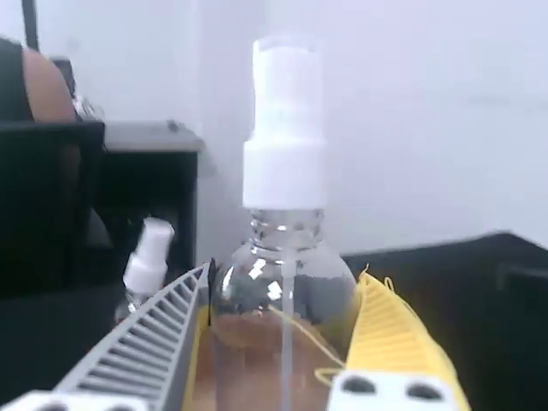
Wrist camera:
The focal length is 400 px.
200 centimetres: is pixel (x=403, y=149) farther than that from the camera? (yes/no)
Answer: no
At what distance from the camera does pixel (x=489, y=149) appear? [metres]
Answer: 0.727 metres
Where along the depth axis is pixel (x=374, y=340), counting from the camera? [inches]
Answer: 3.9 inches
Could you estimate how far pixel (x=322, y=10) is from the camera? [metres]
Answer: 1.169 metres
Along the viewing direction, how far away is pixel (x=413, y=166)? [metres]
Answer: 0.897 metres
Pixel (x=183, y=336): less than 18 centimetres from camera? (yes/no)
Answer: yes
